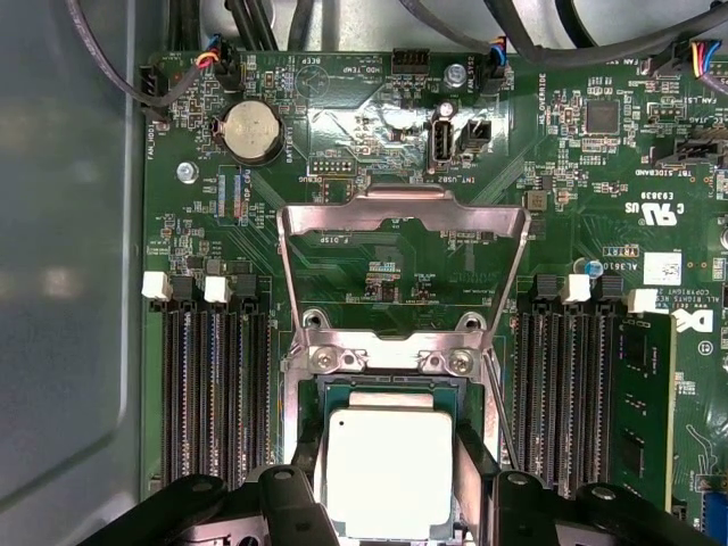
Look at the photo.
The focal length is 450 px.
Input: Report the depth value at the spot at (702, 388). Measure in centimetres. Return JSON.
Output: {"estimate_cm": 15.8}
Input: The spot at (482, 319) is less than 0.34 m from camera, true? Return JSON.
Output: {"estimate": true}
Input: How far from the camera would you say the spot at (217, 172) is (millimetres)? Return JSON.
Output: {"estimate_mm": 162}
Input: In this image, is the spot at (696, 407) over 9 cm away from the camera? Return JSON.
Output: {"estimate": true}
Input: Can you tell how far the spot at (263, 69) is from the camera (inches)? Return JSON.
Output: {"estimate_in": 6.3}
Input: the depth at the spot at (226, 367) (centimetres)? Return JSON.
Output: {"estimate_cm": 16.0}
